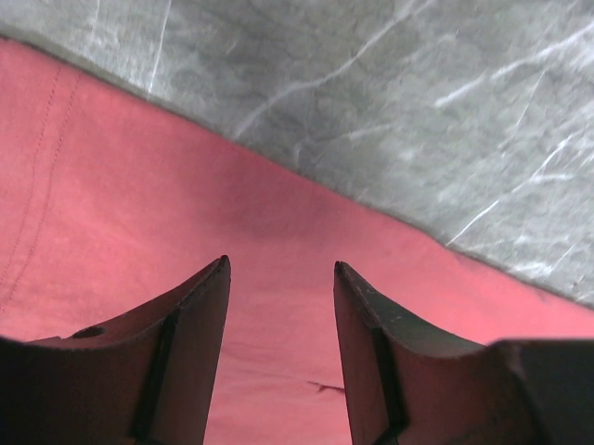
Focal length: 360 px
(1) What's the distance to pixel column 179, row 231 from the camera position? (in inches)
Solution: 7.1 in
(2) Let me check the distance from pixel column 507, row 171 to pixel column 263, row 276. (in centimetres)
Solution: 14.9 cm
